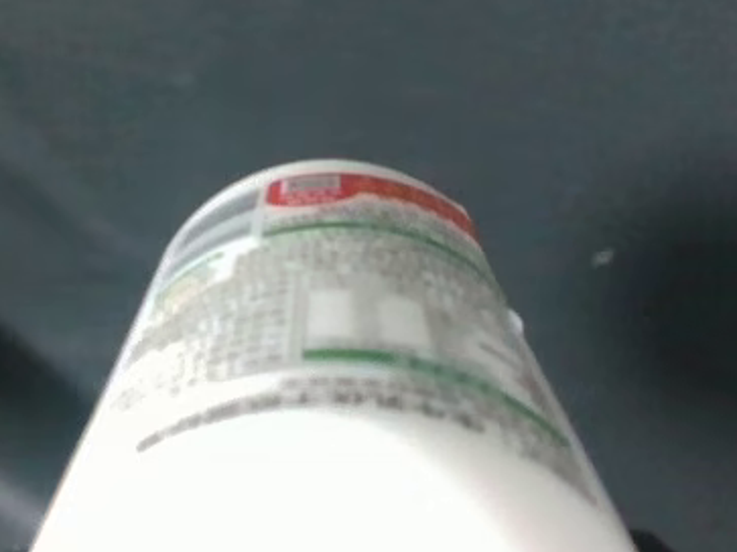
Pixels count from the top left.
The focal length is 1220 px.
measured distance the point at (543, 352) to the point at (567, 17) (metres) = 0.079
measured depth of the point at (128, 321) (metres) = 0.319
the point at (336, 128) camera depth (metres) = 0.299
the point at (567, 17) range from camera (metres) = 0.285
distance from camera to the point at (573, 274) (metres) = 0.297
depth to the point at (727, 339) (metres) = 0.295
